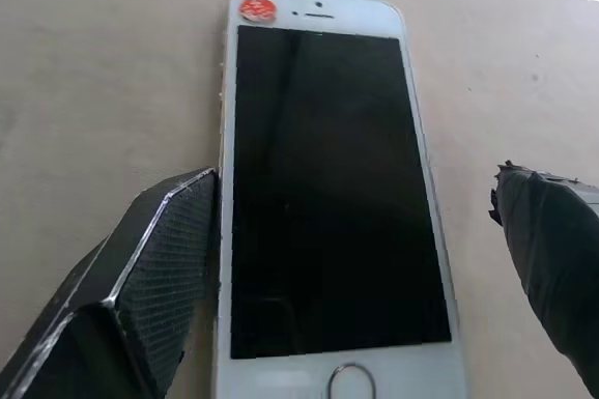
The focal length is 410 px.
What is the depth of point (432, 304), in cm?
9.8
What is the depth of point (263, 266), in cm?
9.3
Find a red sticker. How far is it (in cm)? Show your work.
Location: (254, 9)
Opposite edges: (239, 10), (276, 10)
Apparent size = 276 - 239 = 37 px
Real size: about 1.1 cm
Depth = focal length * real size / apparent size = 410 * 1.1 / 37 = 12.2 cm
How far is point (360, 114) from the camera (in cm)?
11.9
